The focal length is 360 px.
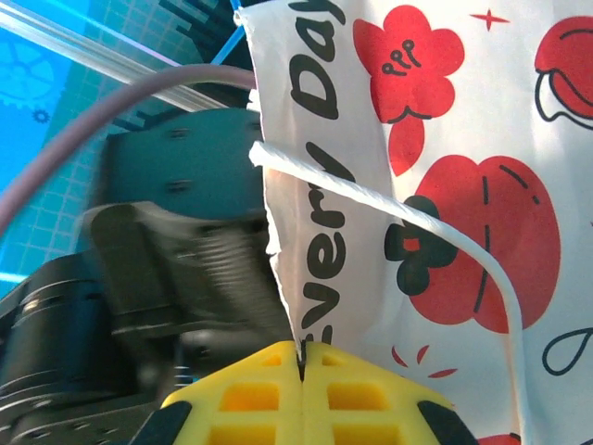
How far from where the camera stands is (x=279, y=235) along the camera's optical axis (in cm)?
8.9

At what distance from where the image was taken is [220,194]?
0.320ft

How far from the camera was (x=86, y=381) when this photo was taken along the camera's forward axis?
0.426ft

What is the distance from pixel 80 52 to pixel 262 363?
95.3 centimetres

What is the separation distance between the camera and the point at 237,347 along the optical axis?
130mm

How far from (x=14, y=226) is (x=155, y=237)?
0.775 meters

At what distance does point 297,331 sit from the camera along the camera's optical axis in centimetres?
9.0

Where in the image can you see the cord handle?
(417, 218)

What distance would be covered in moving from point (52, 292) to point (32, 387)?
0.040 metres

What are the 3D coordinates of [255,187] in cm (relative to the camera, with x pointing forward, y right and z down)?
(10.0, -1.2, -1.1)

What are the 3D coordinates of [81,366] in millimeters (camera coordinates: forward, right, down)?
(132, -80, 52)

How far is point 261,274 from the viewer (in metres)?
0.105

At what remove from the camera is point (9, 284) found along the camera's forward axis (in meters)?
0.667

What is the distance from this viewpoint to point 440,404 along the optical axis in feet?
0.201

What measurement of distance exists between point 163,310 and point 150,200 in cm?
4.2

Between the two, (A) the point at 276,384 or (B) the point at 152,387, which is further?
(B) the point at 152,387

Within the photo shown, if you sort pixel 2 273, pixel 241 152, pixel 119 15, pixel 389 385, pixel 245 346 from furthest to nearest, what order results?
pixel 119 15, pixel 2 273, pixel 245 346, pixel 241 152, pixel 389 385

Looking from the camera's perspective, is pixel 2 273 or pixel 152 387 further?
pixel 2 273
